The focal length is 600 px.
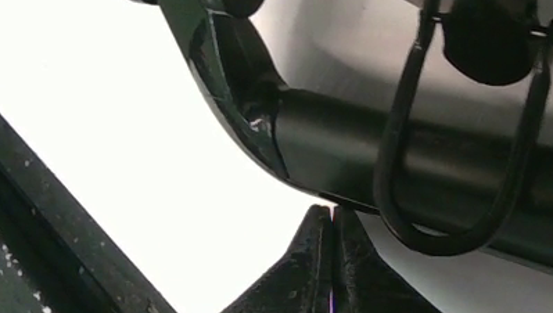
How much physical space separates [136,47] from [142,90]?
15 millimetres

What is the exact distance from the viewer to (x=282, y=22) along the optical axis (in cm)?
16.5

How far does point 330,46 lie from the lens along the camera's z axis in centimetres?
15.5

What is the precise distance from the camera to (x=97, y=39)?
0.215 meters

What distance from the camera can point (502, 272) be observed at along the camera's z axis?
128 millimetres

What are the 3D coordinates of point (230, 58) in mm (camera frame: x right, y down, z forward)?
(-10, -21, 133)

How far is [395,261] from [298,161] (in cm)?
3.5

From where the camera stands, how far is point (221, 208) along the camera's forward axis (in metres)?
0.179

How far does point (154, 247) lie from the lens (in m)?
0.197

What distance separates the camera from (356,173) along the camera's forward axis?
0.127 m

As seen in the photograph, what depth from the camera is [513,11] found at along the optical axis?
0.298 feet

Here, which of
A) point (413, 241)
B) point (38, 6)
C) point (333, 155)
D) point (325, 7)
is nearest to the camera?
point (413, 241)

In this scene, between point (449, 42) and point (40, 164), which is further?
point (40, 164)

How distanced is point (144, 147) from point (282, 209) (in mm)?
58

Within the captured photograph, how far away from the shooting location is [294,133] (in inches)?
5.28

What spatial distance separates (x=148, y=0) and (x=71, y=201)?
0.127 m

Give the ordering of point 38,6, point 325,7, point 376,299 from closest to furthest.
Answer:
point 376,299, point 325,7, point 38,6

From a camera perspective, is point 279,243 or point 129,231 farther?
point 129,231

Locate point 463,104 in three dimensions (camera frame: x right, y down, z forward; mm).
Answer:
(43, -12, 133)

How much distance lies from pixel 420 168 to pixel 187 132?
0.303 feet

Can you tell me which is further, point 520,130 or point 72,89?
point 72,89

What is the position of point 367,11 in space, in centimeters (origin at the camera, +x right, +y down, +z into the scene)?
(2.3, -3.7, 14.9)

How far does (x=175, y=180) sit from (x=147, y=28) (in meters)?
0.051
